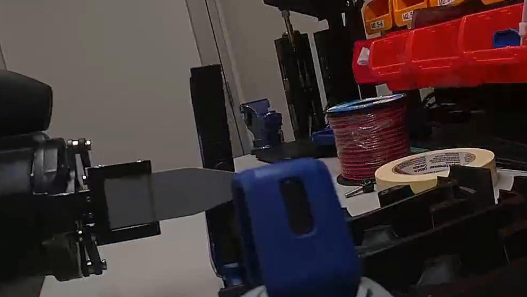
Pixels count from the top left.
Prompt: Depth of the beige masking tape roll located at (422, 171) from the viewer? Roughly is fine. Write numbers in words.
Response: Twenty-one inches

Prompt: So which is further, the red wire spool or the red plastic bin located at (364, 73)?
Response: The red plastic bin

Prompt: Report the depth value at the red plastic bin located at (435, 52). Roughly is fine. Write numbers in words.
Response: Twenty-five inches

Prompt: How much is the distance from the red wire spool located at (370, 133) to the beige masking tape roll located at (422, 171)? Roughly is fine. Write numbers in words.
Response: Three inches

